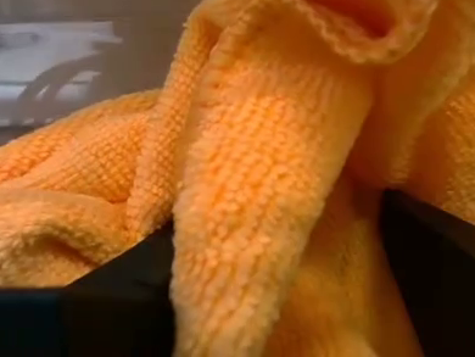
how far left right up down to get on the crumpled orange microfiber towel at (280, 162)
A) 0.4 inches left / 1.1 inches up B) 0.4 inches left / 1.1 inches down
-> A
